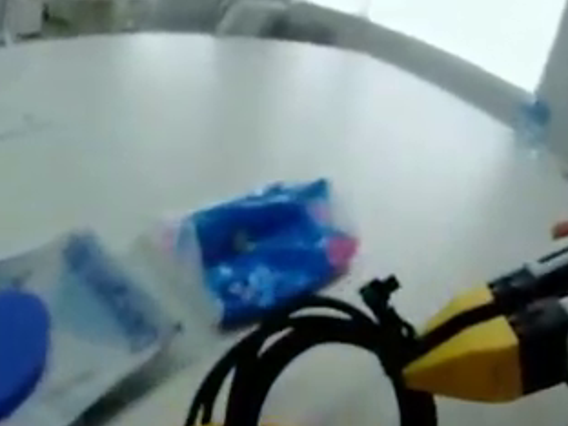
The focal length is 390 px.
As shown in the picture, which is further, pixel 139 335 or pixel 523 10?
pixel 523 10

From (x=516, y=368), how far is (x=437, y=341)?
0.047 metres

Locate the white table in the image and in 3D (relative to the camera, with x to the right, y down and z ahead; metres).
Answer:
(97,110), at (-0.229, -0.136, 0.435)

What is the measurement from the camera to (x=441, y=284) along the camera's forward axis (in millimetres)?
309

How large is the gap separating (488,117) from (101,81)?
141.6cm

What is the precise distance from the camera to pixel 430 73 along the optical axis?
6.826 ft

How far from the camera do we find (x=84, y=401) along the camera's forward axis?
0.137 meters

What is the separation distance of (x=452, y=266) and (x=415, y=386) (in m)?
0.232

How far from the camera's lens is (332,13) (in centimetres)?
239.8

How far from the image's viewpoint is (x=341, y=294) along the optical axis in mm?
265

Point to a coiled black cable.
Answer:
(270,339)

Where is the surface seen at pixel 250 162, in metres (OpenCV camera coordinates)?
(-0.034, -0.052, 0.399)

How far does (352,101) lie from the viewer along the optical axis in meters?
0.778

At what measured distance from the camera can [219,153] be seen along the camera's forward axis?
40.0 centimetres

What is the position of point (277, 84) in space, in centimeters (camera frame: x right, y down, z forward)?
(-0.8, -25.1, 72.8)

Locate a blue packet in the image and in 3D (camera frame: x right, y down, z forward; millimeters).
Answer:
(261, 246), at (-15, 23, 260)

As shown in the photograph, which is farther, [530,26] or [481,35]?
[481,35]

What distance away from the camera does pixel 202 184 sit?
1.110 feet

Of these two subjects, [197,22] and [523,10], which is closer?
[523,10]

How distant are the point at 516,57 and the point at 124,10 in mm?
2730
